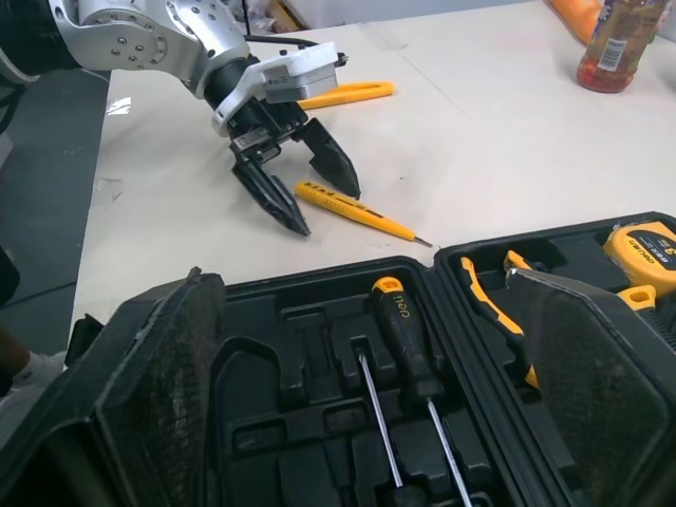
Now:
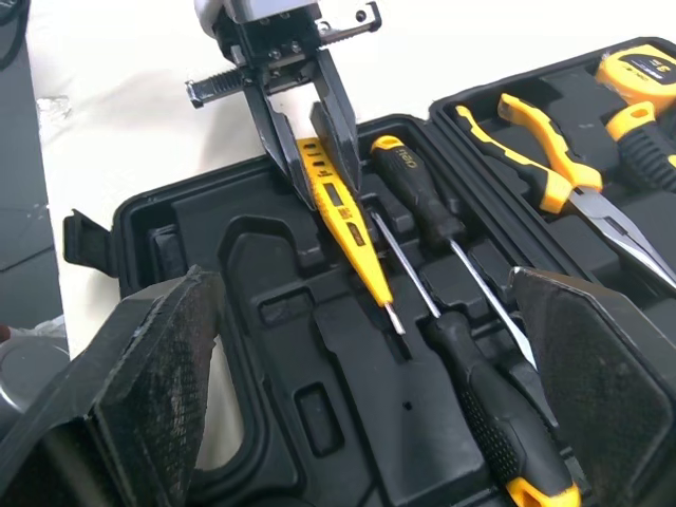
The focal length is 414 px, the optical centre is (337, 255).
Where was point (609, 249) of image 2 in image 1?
hidden
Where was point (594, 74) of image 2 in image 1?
[602, 245]
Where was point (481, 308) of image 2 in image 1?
[443, 485]
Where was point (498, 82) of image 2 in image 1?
[506, 238]
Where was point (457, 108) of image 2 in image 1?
[462, 259]
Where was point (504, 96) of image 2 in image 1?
[510, 253]
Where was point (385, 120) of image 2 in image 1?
[390, 261]
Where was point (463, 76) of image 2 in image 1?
[477, 222]
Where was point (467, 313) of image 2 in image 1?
[428, 488]
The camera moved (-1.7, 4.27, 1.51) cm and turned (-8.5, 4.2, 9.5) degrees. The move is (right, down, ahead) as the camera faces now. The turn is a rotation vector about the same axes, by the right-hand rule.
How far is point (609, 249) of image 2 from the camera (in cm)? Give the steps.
Match in image 1: hidden, so can't triangulate
Depth ≈ 19.1 cm
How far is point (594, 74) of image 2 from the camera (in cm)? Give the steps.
Match in image 1: (602, 245)
Lens distortion: small
Corrected for the turn = (602, 245) rotated by (8.5, -4.2, -9.5) degrees = (556, 144)
Shift in y = 144 - 74 = 70 px
Pixels from centre = 144 - 255 = -111 px
Depth = (focal length · move down - pixels from centre · move ahead) / shift = (414 · 4.27 - (-111) · 1.51) / 70 = (1767.78 - (-167.61)) / 70 = 1935.39 / 70 = 27.6 cm
